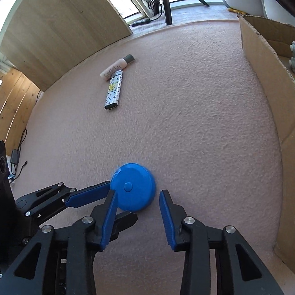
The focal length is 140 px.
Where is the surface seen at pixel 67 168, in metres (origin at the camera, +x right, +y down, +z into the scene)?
(-0.138, 0.035, 0.213)

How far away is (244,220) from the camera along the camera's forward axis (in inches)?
3.44

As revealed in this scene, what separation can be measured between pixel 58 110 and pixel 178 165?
1.152 feet

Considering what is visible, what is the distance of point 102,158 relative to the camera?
181mm

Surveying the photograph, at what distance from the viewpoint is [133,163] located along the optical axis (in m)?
0.142

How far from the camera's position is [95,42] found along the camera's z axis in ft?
1.063

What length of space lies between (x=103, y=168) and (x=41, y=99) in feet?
2.162

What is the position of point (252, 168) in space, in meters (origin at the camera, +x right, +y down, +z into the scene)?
(0.095, 0.017, 0.099)

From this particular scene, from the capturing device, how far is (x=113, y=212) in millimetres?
89

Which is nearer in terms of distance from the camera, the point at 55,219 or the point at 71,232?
the point at 71,232

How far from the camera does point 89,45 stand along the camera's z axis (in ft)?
1.100

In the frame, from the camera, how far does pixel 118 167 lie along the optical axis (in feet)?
0.538

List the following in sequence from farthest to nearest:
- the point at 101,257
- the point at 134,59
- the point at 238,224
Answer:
1. the point at 134,59
2. the point at 101,257
3. the point at 238,224

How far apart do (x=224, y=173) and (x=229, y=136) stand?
0.119 ft

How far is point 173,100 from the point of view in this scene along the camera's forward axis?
0.161 meters

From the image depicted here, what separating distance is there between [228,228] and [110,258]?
141 millimetres

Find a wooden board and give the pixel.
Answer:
[64,34]

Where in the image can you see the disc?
(134, 186)

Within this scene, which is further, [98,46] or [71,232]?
[98,46]
